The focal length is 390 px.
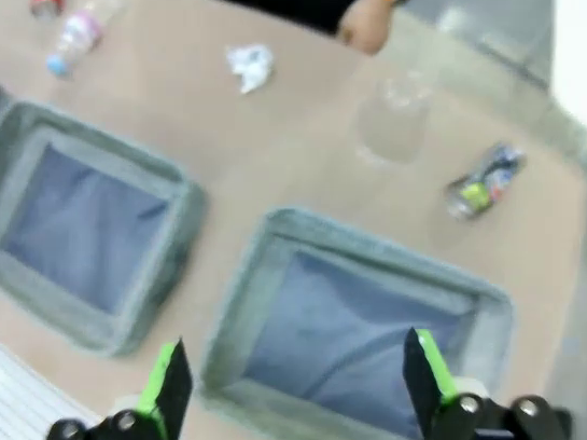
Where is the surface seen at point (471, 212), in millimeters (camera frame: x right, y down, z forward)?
(219, -11, 454)

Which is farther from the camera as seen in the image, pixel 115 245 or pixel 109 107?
pixel 109 107

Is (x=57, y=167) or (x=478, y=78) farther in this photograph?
(x=478, y=78)

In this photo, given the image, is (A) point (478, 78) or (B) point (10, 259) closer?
(B) point (10, 259)

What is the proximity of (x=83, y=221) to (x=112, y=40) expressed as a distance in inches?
11.44

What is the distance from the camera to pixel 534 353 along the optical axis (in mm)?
429

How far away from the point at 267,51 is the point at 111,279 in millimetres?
342

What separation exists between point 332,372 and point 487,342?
174 millimetres

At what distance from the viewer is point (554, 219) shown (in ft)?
1.580

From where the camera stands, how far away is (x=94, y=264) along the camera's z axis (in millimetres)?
434

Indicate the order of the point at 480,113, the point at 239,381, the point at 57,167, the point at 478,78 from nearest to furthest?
the point at 239,381 → the point at 57,167 → the point at 480,113 → the point at 478,78

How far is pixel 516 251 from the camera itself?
0.465 m

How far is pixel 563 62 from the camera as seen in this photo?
0.586 meters

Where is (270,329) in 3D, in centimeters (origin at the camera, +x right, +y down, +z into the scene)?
(-2.5, 12.0, 42.4)

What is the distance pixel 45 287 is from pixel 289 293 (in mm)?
307

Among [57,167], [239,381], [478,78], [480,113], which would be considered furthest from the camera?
[478,78]

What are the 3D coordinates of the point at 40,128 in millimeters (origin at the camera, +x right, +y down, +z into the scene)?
(-345, -130, 453)

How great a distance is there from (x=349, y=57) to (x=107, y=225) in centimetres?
39.7

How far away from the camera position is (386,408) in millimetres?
404

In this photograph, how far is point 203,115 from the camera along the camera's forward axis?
49.3 cm

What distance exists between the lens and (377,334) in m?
0.426

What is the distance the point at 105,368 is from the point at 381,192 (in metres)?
0.399

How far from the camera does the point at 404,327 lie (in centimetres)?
42.9
